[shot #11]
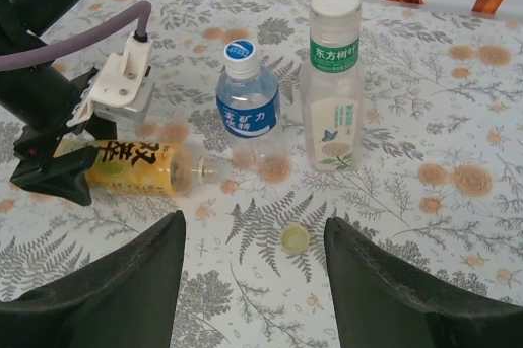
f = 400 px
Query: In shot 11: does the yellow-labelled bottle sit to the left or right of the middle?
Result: Left
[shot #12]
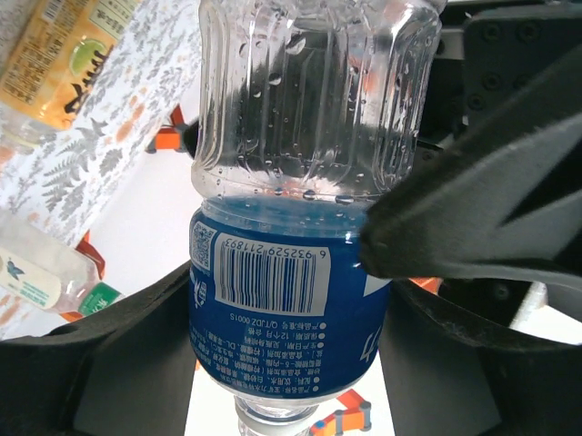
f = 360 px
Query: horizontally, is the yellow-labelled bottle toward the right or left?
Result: Left
